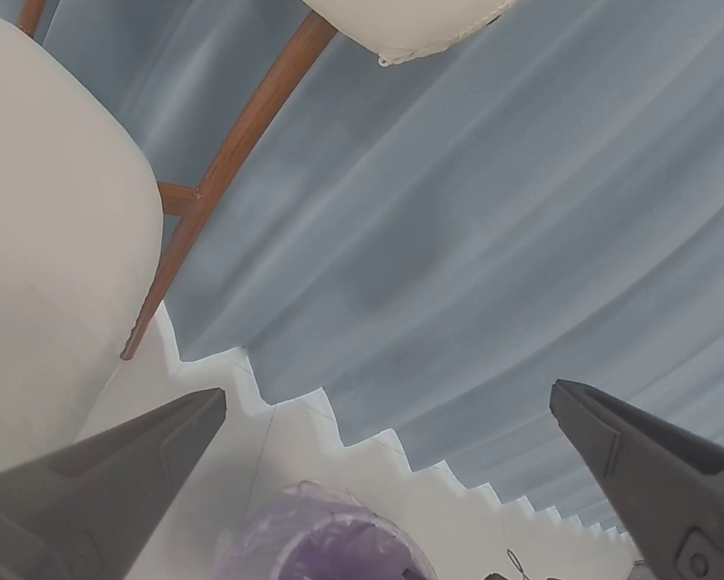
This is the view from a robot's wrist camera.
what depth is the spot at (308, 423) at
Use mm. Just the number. 764
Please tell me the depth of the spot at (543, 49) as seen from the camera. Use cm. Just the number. 32.6
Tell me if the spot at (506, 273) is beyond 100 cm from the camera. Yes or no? no
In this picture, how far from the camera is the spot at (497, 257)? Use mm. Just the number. 560
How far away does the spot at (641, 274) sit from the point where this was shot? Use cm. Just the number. 41.8
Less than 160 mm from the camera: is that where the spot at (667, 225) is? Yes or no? no
